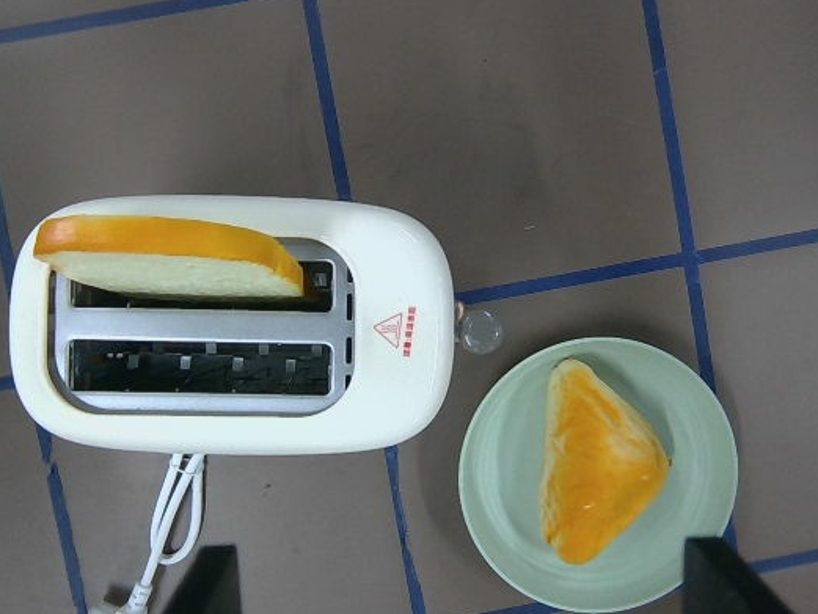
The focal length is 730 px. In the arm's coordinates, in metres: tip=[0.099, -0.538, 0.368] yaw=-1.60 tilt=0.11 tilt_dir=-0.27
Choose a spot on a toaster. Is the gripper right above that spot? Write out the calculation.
Toaster: pixel (341, 366)
Spot straight below the gripper: (417, 407)
Gap right in the image ≈ -0.038 m
Gap up in the image ≈ 0.020 m
Image right, in the arm's axes = (cos(yaw), sin(yaw)) = (cos(-1.60), sin(-1.60)) = (-0.029, -1.000)
Image up, in the arm's axes = (-sin(yaw), cos(yaw)) = (1.000, -0.029)
Move = gap right × image right + gap up × image up = -0.038 × (-0.029, -1.000) + 0.020 × (1.000, -0.029) = (0.021, 0.037) m
Target = tip + move = (0.099, -0.538) + (0.021, 0.037) = (0.120, -0.501) m
Length of the move = √(0.021² + 0.037²) = 0.043 m
Lined up (within 0.02 m)? 0.043 ≥ 0.02, so no
